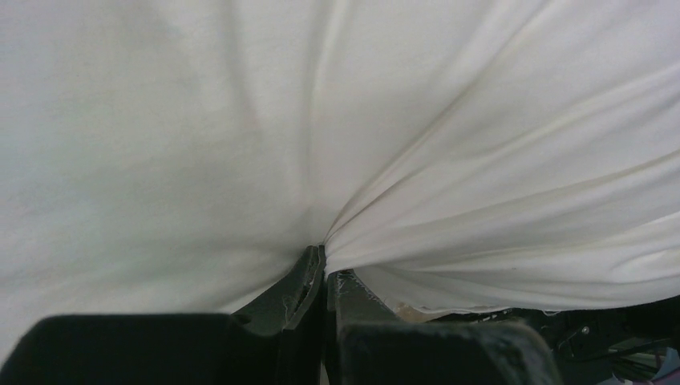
distance from camera to pixel 524,122?
Answer: 139 mm
Say the depth of pixel 222,138.
Answer: 132 mm
Tell me how far it is between pixel 115,98 and pixel 524,122.
Answer: 160 mm
What's the depth to pixel 196,128?
Answer: 130 mm
How far into the scene is pixel 634,166, counting from the camera?
Answer: 144 mm
Give the depth of pixel 240,75 relative to the camera.
Answer: 131 mm
